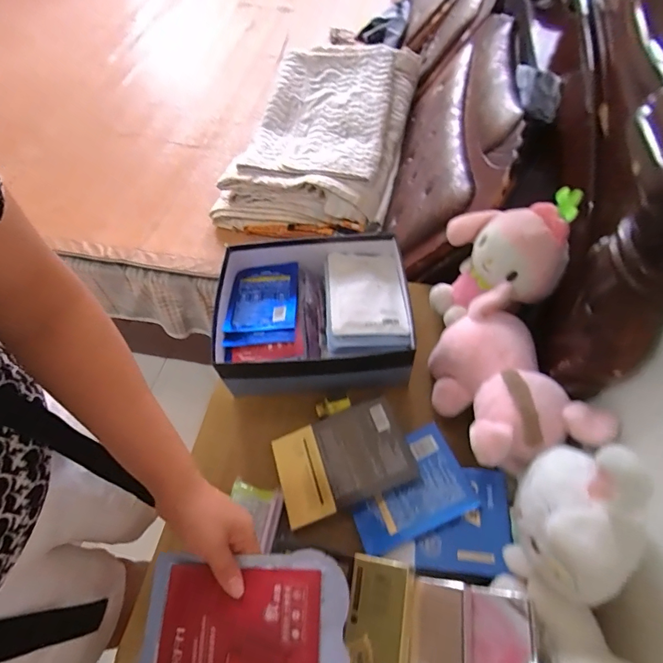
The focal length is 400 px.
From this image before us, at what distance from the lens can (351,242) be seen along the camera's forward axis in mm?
694

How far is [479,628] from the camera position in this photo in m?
0.41

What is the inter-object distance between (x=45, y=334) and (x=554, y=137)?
2.635 ft

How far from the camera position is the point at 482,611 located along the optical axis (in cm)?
41.5

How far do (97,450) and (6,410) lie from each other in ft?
0.35

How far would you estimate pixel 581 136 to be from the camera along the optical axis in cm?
67.7

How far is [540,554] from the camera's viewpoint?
0.38 m

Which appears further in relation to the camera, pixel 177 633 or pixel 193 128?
pixel 193 128

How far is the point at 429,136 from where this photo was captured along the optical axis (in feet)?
2.97

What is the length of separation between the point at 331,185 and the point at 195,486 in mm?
723

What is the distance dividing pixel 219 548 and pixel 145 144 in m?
1.32

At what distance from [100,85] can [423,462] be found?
5.716ft

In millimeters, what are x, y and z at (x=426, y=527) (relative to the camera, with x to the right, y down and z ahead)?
(115, 239, 492)

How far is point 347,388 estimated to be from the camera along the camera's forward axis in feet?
2.05

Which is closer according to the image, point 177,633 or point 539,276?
point 177,633

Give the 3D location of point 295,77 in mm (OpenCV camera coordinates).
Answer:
(-99, -697, 1108)

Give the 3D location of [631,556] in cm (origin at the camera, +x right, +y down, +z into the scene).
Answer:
(25.6, 19.2, 34.4)

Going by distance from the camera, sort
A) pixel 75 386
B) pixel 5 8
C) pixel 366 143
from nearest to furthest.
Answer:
pixel 75 386 < pixel 366 143 < pixel 5 8

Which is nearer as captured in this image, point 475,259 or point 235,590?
point 235,590

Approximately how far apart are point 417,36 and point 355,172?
0.77 m

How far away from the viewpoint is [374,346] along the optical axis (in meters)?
0.59

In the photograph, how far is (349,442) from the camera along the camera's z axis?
1.827 ft

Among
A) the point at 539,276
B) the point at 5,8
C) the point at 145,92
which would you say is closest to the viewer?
the point at 539,276
